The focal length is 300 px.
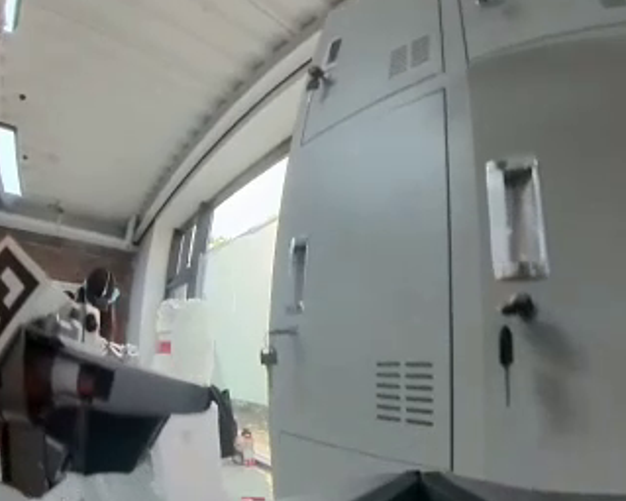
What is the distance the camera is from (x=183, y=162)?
2.865 m

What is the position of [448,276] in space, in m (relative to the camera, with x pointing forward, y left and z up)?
(0.246, -0.119, -0.020)

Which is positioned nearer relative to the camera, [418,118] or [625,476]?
[625,476]

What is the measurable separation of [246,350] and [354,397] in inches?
75.64

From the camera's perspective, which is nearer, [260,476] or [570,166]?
[570,166]

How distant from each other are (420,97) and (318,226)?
209 mm

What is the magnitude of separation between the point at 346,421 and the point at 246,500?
1262mm

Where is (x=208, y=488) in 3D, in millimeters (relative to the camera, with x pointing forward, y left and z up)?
(1127, 558, -1007)

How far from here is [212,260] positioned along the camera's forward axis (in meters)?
2.877

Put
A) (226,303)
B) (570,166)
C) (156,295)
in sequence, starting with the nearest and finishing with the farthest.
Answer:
1. (570,166)
2. (226,303)
3. (156,295)

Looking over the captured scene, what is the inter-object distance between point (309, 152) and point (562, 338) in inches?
17.51

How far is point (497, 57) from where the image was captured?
0.279 meters

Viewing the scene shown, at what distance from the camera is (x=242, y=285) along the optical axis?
2.308 metres

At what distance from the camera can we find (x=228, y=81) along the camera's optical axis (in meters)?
2.233

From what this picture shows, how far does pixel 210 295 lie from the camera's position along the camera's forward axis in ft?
8.952

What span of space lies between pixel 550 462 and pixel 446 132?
1.085 feet

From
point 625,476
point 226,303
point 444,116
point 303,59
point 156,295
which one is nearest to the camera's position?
point 625,476

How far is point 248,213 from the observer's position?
2.577 meters

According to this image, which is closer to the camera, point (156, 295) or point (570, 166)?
point (570, 166)

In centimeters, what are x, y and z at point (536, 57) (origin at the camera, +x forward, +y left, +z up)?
(24.1, -20.9, 22.2)

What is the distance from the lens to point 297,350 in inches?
15.07

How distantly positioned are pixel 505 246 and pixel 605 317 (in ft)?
0.310

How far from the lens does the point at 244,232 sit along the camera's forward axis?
2.505 m
